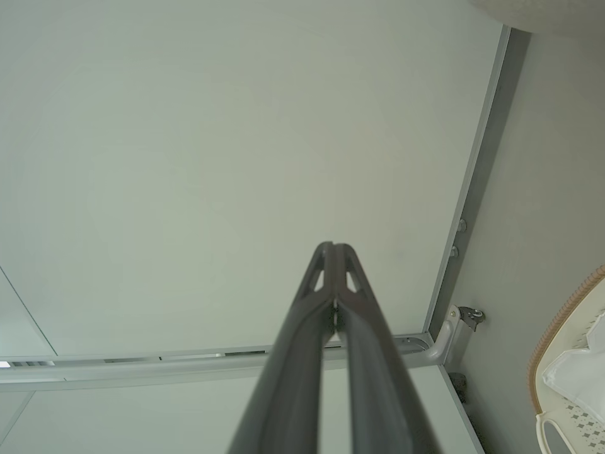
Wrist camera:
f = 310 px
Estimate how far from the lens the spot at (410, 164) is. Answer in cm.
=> 70.6cm
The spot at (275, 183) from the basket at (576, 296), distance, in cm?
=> 57.9cm
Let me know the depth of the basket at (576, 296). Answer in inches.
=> 13.9in
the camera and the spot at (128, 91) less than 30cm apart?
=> no
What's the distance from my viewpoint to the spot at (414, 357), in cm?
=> 87.8cm
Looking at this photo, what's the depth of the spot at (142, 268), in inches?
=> 32.4in
